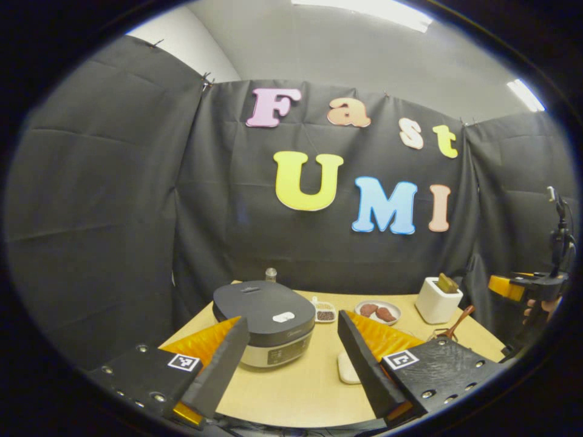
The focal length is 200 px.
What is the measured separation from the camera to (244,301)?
0.457 meters

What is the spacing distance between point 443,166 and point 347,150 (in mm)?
686

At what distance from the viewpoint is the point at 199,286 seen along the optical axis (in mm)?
995

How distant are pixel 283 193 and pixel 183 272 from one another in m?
0.785

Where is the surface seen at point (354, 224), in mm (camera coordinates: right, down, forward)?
(322, 32, 958)

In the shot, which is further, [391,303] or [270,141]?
[270,141]

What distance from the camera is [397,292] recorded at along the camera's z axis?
0.975m

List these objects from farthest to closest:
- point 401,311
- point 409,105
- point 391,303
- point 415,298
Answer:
point 409,105 → point 415,298 → point 391,303 → point 401,311

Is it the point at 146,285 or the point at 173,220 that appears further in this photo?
the point at 173,220

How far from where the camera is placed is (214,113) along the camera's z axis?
937 millimetres

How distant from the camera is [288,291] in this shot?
1.796ft

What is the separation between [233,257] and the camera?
3.221 feet

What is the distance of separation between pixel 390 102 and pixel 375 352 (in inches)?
54.74

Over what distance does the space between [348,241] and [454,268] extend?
87.5 centimetres

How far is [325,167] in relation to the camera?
94.5 cm

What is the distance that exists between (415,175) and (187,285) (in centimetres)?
153.9

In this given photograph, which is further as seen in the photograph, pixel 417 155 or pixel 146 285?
pixel 417 155

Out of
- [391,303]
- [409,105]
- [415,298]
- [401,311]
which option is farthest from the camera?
[409,105]

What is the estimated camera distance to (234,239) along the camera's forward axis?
38.42 inches

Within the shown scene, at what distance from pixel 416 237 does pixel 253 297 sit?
0.963 m

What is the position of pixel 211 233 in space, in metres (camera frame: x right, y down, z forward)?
(-0.429, 0.091, 0.968)

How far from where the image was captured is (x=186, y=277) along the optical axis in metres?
0.990

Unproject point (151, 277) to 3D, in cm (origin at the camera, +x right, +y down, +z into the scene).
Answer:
(-69.2, 32.3, 73.2)
